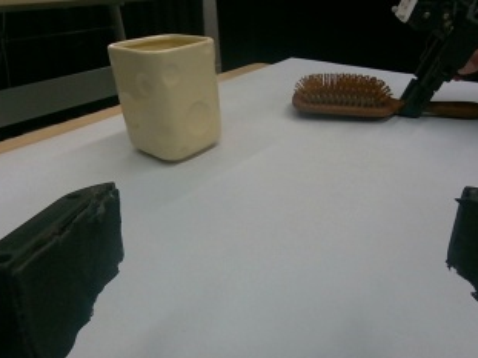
Before I do anything, I need to know how wide the cup at (163,63) is.
A. 94 mm
B. 26 mm
C. 13 mm
D. 49 mm
A
Would you say the cup at (163,63) or the hairbrush at (335,94) is farther from the camera?
A. the hairbrush
B. the cup
A
